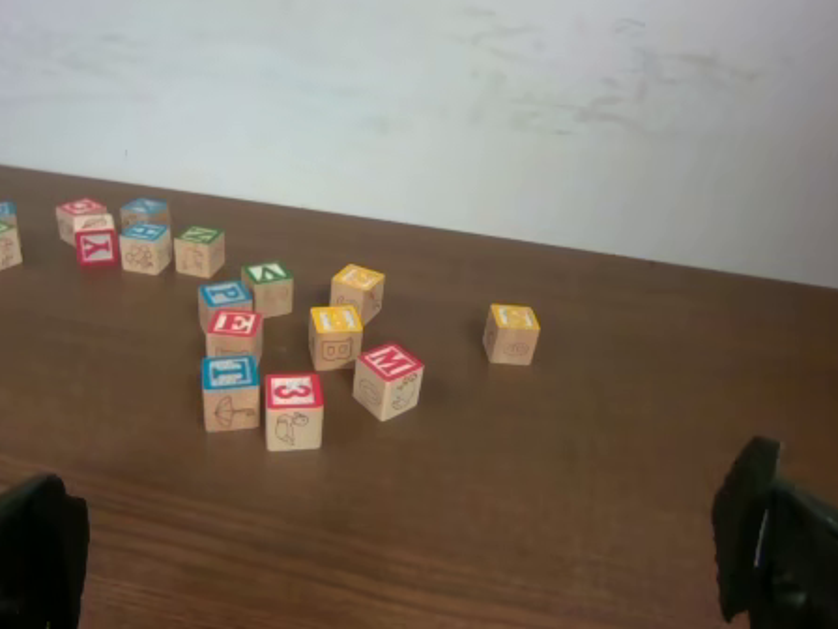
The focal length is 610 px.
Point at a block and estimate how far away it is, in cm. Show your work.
Location: (294, 403)
Endpoints: (294, 375), (294, 450)
Size in the image = 450 - 375 = 75 px
Real size ≈ 4.1 cm
Depth = focal length · real size / size in the image = 610 · 4.1 / 75 = 33.3 cm
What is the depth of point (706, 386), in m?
0.430
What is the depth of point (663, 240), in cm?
60.1
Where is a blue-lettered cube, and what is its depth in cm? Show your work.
Location: (144, 244)
Endpoints: (120, 248), (171, 248)
Size in the image = 171 - 120 = 51 px
Real size ≈ 3.9 cm
Depth = focal length · real size / size in the image = 610 · 3.9 / 51 = 46.6 cm
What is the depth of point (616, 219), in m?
0.598
